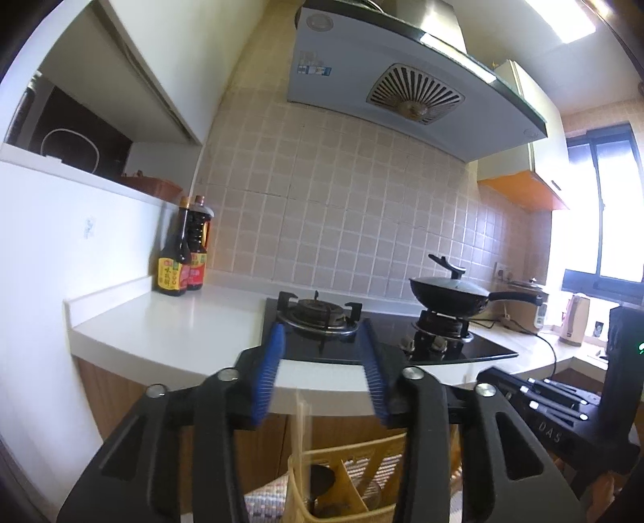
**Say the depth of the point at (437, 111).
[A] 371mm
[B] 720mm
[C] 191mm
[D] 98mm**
[B] 720mm

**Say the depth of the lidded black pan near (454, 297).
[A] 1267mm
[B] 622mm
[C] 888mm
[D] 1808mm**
[B] 622mm

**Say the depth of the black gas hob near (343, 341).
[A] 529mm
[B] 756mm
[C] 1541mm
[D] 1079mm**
[A] 529mm

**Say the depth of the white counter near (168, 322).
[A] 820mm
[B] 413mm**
[B] 413mm

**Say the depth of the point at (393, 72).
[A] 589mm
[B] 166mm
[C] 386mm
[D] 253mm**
[A] 589mm

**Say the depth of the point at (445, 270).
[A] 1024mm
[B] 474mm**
[A] 1024mm

